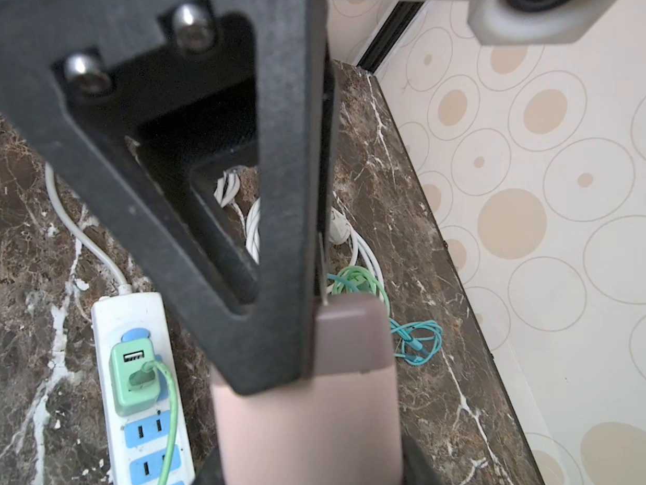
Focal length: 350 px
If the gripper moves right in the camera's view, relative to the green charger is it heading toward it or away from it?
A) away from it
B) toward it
A)
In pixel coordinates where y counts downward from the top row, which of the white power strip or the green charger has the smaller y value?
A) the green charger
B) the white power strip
A)
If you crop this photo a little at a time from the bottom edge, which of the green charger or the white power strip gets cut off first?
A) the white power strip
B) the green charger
A)
